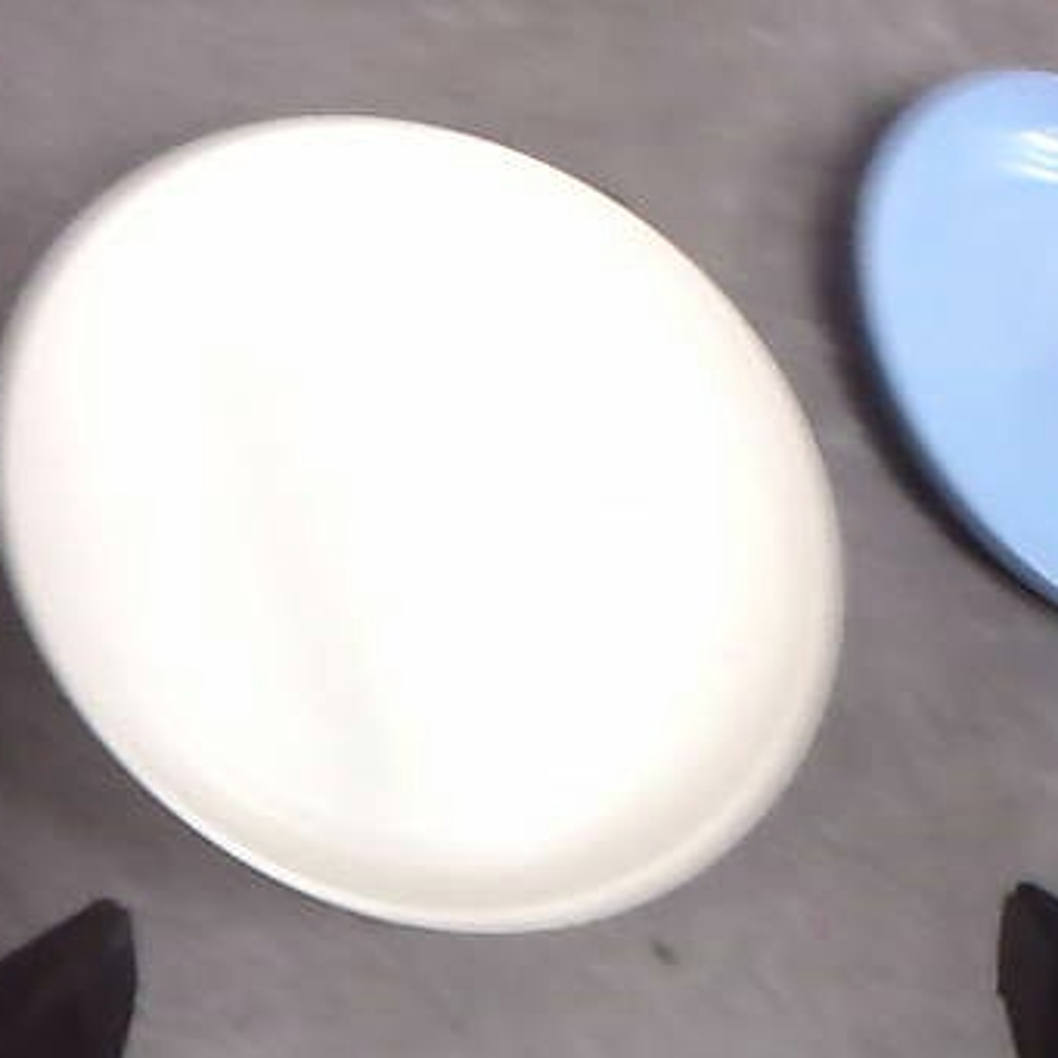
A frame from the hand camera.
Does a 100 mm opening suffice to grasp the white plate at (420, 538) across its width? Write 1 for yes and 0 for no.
0
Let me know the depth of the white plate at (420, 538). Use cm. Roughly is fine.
About 35 cm.
